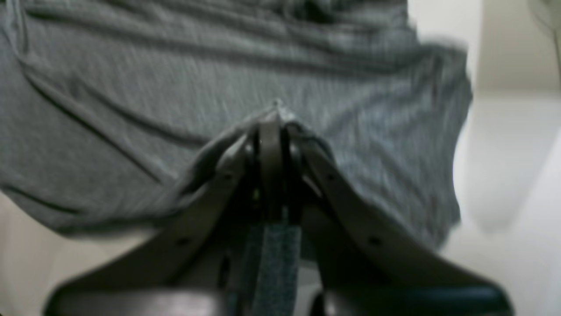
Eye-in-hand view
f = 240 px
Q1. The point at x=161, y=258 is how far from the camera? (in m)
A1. 0.052 meters

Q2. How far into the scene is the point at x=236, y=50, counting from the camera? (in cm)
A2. 27.0 centimeters

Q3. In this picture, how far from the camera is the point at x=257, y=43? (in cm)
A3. 27.5 centimeters

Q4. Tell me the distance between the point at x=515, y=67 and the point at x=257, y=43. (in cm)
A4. 32.6 centimeters

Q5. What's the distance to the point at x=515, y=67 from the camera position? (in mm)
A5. 301 millimeters

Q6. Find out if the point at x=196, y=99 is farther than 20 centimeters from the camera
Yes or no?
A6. Yes

